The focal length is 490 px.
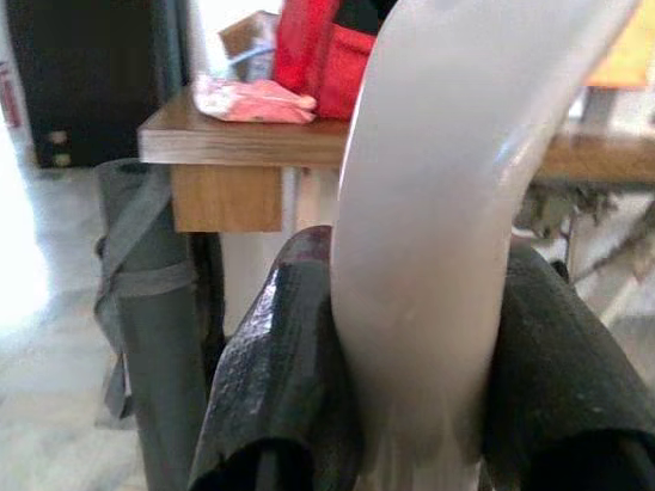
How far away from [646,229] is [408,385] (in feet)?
3.734

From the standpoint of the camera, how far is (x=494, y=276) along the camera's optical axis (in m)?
0.056

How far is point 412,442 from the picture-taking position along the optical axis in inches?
2.53

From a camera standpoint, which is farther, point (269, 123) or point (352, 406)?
point (269, 123)

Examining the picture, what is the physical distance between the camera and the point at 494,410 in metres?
0.062

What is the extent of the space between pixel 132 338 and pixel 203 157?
1.265 feet

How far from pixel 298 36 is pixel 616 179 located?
1.571 feet

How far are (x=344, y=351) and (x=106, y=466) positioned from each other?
1144 millimetres

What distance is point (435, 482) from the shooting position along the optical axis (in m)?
0.067

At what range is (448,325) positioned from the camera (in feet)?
0.186

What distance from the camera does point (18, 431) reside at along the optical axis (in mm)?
1083

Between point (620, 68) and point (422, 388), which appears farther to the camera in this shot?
point (620, 68)

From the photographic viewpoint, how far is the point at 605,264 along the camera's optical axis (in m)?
1.088

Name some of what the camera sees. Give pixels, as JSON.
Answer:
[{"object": "dustpan handle", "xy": [447, 210]}]

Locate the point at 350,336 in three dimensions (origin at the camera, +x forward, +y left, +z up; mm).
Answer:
(61, -3, -12)

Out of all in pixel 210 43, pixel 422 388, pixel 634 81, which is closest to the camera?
pixel 422 388

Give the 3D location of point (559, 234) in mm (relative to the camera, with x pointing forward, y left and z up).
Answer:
(1036, -504, 23)

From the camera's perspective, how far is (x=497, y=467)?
0.061m
